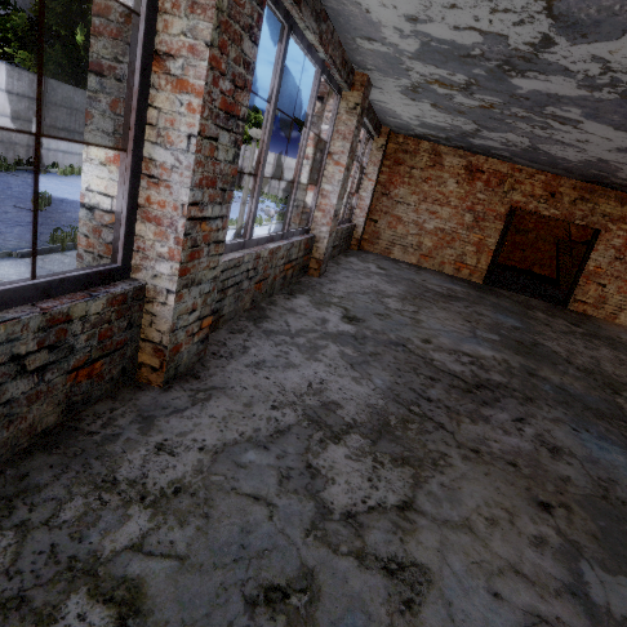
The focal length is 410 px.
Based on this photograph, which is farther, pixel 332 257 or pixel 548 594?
pixel 332 257

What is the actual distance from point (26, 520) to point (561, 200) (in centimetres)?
1202

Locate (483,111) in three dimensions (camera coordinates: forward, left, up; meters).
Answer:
(6.31, -2.68, 3.17)

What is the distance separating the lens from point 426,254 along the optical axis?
11.5 metres

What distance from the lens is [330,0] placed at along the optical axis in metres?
4.03

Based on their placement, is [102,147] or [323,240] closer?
[102,147]

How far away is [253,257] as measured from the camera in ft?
14.5

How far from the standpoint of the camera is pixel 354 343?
14.9 feet

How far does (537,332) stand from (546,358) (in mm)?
1619

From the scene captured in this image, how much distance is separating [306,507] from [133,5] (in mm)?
2734

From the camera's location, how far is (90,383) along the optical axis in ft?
8.22

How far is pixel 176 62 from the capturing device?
2.34m

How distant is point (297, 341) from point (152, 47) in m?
2.67

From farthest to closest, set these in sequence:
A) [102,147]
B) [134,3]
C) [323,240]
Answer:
[323,240] > [102,147] > [134,3]

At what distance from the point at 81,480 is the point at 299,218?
552cm

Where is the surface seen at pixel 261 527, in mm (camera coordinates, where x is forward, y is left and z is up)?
(1982, 241, -1016)

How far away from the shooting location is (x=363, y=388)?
3564 millimetres

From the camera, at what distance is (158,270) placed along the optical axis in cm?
269

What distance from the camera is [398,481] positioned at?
2490 mm

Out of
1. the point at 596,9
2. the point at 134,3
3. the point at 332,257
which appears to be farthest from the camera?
the point at 332,257

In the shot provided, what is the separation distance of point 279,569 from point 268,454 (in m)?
0.75

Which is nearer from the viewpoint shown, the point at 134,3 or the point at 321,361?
the point at 134,3

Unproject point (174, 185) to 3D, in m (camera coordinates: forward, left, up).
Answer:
(2.52, 0.80, 0.75)
